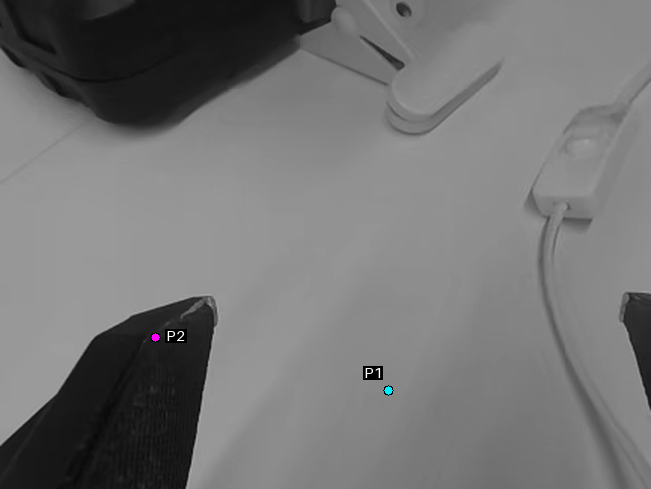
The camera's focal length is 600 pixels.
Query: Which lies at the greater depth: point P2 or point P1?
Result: point P1
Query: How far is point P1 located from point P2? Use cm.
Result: 12.5
